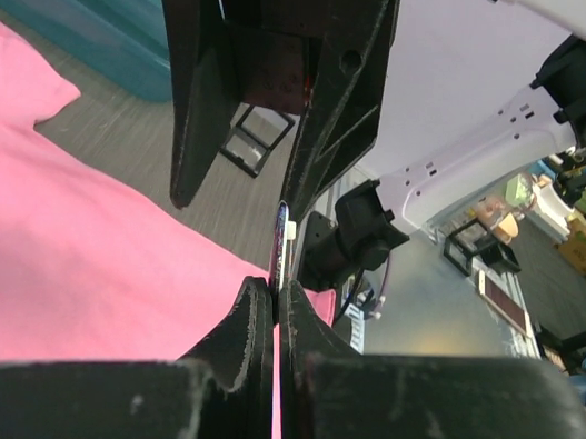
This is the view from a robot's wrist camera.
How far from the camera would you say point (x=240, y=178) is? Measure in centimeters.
Point (x=240, y=178) is at a depth of 62 centimeters.

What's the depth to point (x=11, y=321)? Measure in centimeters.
The image puts point (x=11, y=321) at a depth of 34 centimeters.

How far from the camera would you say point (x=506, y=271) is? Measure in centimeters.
Point (x=506, y=271) has a depth from the camera of 98 centimeters.

